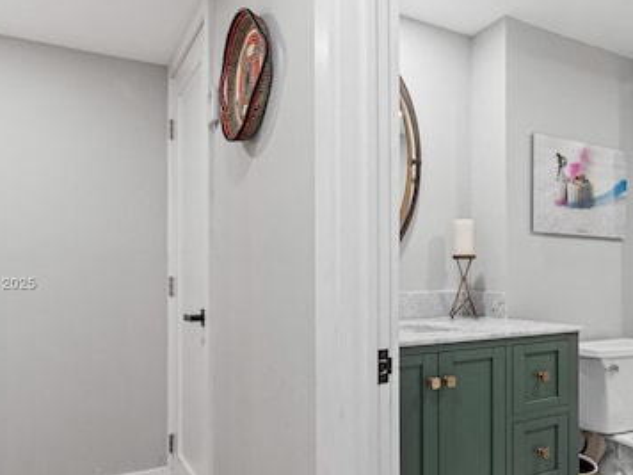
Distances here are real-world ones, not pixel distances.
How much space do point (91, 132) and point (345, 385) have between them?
2.23 m

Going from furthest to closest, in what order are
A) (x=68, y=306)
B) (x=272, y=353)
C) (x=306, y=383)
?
1. (x=68, y=306)
2. (x=272, y=353)
3. (x=306, y=383)

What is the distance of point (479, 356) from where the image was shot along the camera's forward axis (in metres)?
1.59

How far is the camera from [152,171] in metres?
2.93

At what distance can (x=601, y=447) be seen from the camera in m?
2.28

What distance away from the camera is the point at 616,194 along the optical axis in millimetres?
2542

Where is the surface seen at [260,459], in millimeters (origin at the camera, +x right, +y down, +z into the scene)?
(-157, 643, 1525)

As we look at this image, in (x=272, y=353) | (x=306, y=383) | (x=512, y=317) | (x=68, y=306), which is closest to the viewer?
(x=306, y=383)

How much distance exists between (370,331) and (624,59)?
94.8 inches

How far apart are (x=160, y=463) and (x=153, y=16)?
84.0 inches

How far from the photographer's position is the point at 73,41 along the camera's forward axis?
107 inches

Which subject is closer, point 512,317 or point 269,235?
point 269,235

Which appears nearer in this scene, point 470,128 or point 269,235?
point 269,235

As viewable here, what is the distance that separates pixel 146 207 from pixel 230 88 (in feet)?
4.31

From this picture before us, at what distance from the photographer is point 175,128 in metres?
2.91

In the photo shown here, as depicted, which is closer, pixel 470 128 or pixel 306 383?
pixel 306 383

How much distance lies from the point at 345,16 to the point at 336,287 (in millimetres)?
555

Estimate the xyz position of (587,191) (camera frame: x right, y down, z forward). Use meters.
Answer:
(1.30, -0.22, 2.46)

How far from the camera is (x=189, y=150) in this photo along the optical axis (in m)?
2.68

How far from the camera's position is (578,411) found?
1934mm

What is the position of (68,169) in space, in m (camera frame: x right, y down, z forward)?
(-1.17, -0.31, 2.77)

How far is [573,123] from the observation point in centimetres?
248

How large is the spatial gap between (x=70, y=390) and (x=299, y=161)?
2.01 m
